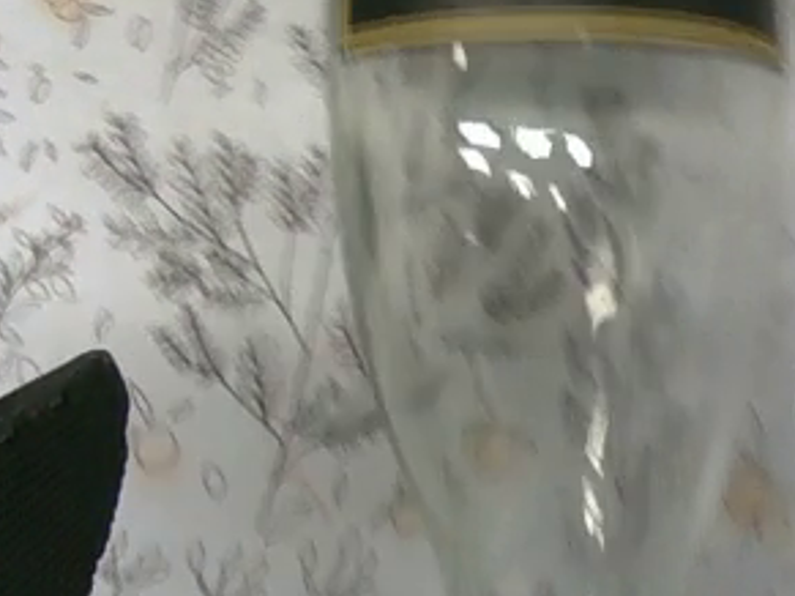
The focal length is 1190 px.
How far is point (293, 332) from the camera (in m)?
0.251
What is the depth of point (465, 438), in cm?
25.7
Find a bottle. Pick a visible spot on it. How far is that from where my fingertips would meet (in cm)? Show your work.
Where the fingertips would meet: at (466, 383), depth ≈ 14.9 cm
Bottle: at (553, 4), depth ≈ 18.0 cm
Forward = object depth - fingertip depth = 18.0 - 14.9 = 3.1 cm
Right of the fingertips ≈ 1.3 cm
Down from the fingertips ≈ -5.4 cm
Straight-line distance = √(forward² + right² + down²) = √(3.1² + 1.3² + (-5.4)²) = 6.4 cm
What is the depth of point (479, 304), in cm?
25.4
